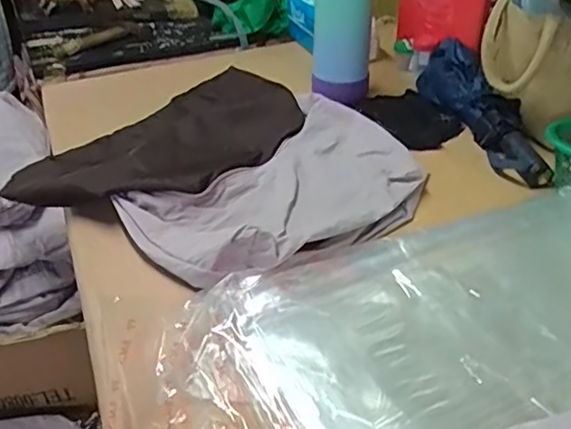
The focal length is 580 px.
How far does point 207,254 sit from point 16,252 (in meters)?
0.373

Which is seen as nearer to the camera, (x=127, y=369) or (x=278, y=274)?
(x=127, y=369)

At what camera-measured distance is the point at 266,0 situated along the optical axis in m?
1.363

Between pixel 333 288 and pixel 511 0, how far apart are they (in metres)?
0.504

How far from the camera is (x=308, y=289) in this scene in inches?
21.88

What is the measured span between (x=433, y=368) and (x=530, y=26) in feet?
1.698

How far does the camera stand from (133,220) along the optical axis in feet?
2.189

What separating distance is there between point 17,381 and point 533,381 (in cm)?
65.5

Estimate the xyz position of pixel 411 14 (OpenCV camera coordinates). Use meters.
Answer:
(0.247, -0.390, 1.148)

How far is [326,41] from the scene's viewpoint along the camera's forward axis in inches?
37.43

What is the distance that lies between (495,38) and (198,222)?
49.5 centimetres

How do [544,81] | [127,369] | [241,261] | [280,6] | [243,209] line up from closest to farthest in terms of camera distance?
1. [127,369]
2. [241,261]
3. [243,209]
4. [544,81]
5. [280,6]

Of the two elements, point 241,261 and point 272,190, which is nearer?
point 241,261

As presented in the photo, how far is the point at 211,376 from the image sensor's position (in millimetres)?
499

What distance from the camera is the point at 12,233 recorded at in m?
0.844

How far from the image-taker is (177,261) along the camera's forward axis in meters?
0.598

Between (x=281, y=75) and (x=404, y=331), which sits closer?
(x=404, y=331)

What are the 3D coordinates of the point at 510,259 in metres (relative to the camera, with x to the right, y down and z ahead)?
(0.227, 0.046, 0.595)

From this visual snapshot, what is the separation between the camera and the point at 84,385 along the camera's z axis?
840mm

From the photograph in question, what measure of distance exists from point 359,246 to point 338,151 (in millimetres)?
209

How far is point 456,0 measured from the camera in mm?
1005

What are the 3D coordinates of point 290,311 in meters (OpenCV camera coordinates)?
(0.004, 0.088, 0.535)

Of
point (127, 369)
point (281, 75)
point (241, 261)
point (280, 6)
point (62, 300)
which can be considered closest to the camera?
point (127, 369)
